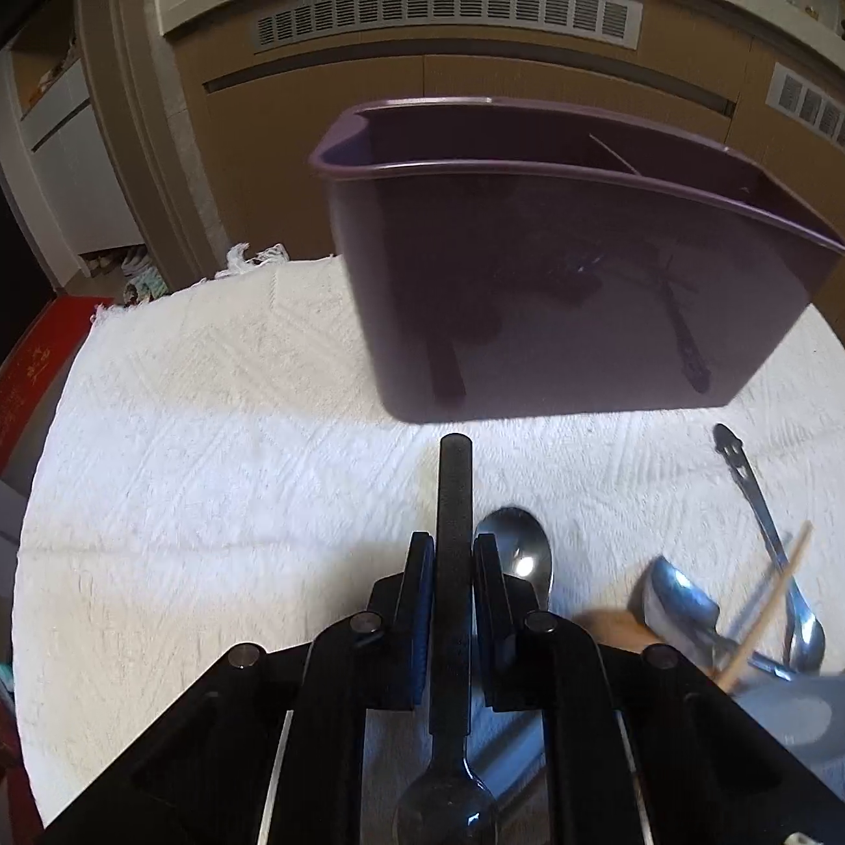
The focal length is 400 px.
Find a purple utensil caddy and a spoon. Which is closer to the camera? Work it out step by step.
Purple utensil caddy: pixel (538, 256), depth: about 9.5 cm
Spoon: pixel (523, 546), depth: about 13.2 cm
Compare the depths: 9.5 < 13.2
Closer to the camera: purple utensil caddy
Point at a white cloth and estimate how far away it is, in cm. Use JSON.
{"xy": [227, 485], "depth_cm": 14.6}
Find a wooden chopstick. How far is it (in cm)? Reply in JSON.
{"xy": [736, 664], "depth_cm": 10.9}
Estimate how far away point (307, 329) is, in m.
0.190
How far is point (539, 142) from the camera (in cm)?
12.4
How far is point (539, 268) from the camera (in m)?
0.099
